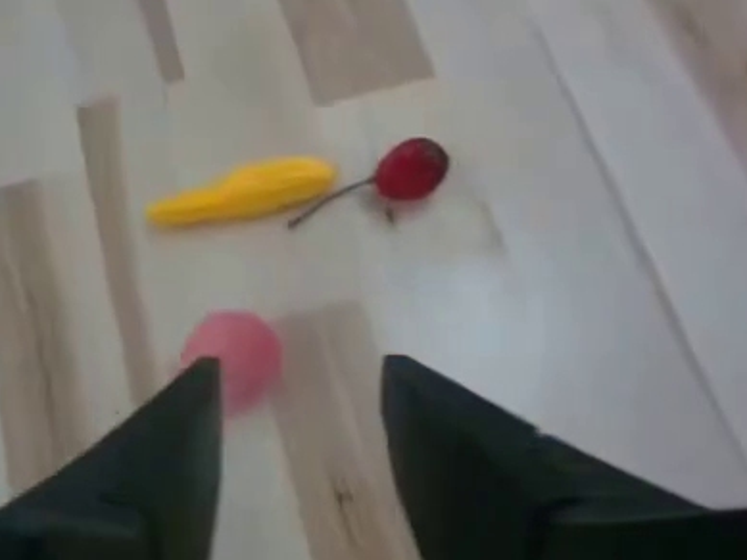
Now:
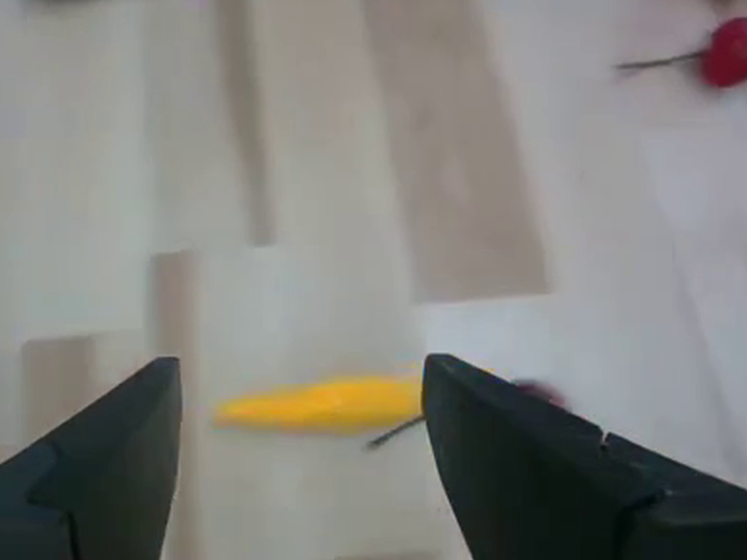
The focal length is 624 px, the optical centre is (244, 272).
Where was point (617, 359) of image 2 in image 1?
[496, 121]
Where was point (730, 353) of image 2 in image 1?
[594, 100]
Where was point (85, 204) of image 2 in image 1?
[10, 74]
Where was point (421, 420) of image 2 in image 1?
[331, 198]
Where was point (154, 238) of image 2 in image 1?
[76, 92]
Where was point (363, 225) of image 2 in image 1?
[260, 49]
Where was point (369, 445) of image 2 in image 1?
[291, 225]
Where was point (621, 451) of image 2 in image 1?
on the gripper
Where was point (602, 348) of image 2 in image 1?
[482, 114]
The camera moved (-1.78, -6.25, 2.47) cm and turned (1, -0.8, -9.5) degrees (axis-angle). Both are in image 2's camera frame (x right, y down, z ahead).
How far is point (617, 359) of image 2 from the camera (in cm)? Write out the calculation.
Match in image 1: (496, 121)
Lens distortion: small
Without the rotation = (496, 121) rotated by (-1, 0.8, 9.5) degrees = (526, 176)
Shift in y = 176 - 359 = -183 px
Pixels from centre = 176 - 272 = -96 px
Depth = (focal length × move down - pixels from centre × move ahead) / shift = (624 × (-6.25) - (-96) × 2.47) / (-183) = (-3900 - (-237.12)) / (-183) = -3662.88 / (-183) = 20.0 cm
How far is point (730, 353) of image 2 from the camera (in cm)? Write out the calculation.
Match in image 1: (594, 100)
Lens distortion: small
Without the rotation = (594, 100) rotated by (-1, 0.8, 9.5) degrees = (627, 171)
Shift in y = 171 - 353 = -182 px
Pixels from centre = 171 - 272 = -101 px
Depth = (focal length × move down - pixels from centre × move ahead) / shift = (624 × (-6.25) - (-101) × 2.47) / (-182) = (-3900 - (-249.47)) / (-182) = -3650.53 / (-182) = 20.1 cm
